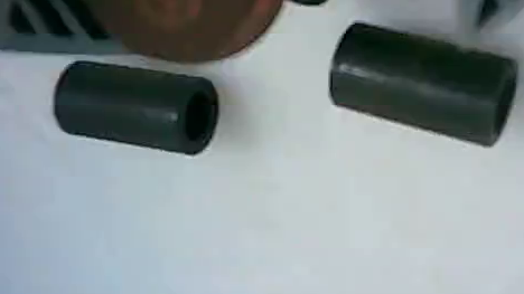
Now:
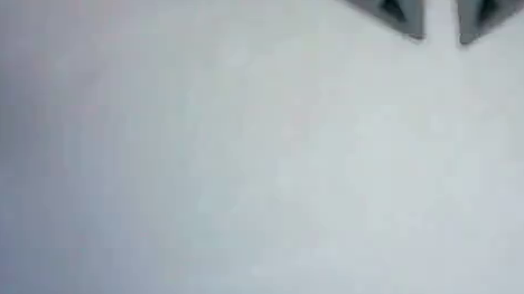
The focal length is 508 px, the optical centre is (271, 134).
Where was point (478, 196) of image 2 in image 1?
[204, 185]
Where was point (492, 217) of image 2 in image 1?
[212, 204]
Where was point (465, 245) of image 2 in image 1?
[185, 226]
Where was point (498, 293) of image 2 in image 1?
[205, 268]
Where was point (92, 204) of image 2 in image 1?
out of view
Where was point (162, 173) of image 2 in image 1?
out of view
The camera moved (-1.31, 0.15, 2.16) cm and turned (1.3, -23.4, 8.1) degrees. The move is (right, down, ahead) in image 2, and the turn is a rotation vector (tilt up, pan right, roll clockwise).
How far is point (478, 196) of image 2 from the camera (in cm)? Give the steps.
Same point in image 1: (204, 185)
Lens distortion: small
With the camera's turn undone = (204, 185) rotated by (-1.3, 23.4, -8.1) degrees = (424, 193)
Parallax in x = 424 − 478 = -54 px
Pixels from centre = 424 − 271 = 153 px
Depth = (focal length × move right − pixels from centre × move ahead) / parallax = (508 × (-1.31) − 153 × 2.16) / (-54) = (-665.48 − 330.48) / (-54) = -995.96 / (-54) = 18.4 cm
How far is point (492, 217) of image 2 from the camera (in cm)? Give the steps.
Same point in image 1: (212, 204)
Lens distortion: small
With the camera's turn undone = (212, 204) rotated by (-1.3, 23.4, -8.1) degrees = (436, 212)
Parallax in x = 436 − 492 = -56 px
Pixels from centre = 436 − 271 = 165 px
Depth = (focal length × move right − pixels from centre × move ahead) / parallax = (508 × (-1.31) − 165 × 2.16) / (-56) = (-665.48 − 356.4) / (-56) = -1021.88 / (-56) = 18.2 cm
